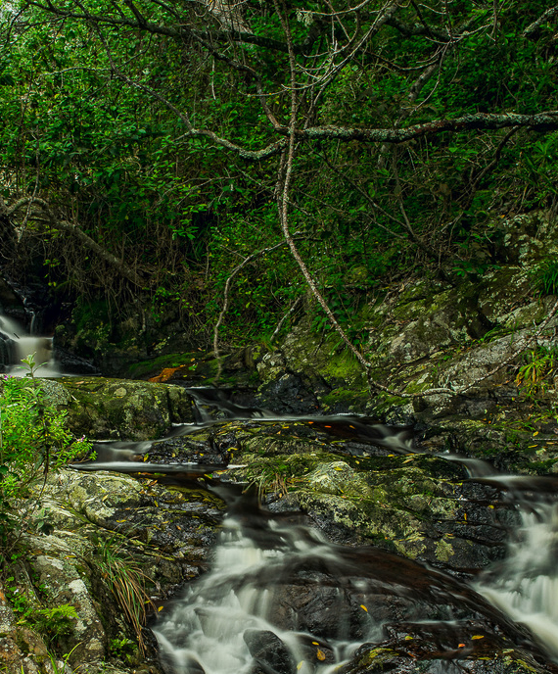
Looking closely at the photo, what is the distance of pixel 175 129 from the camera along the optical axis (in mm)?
11806

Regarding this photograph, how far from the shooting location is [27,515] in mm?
4995

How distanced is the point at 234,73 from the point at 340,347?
158 inches

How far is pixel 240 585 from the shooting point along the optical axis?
5638mm

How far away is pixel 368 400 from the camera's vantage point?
9.78 meters

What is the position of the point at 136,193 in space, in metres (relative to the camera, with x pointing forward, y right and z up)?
(12.18, -2.07, 1.96)

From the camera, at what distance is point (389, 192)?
11.3m

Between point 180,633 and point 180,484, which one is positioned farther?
point 180,484

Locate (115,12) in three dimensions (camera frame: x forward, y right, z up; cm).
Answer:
(1165, -220, 413)

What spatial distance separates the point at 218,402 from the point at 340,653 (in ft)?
18.3

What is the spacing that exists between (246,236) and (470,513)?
6478mm

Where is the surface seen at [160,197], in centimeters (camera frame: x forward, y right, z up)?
(1213, -172, 189)

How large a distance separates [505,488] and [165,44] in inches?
319

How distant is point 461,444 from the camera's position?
26.5ft

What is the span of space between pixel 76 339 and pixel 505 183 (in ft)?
21.4

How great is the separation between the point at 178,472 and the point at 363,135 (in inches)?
132

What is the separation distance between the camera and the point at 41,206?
1262cm

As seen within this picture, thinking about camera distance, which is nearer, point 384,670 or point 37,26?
point 384,670

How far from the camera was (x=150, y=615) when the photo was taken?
17.1ft

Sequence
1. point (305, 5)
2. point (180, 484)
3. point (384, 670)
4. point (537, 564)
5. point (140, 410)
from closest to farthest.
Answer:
point (384, 670)
point (537, 564)
point (180, 484)
point (140, 410)
point (305, 5)

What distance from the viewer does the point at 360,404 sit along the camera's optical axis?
32.2 ft

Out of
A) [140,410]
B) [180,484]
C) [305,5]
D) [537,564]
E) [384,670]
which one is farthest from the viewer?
[305,5]
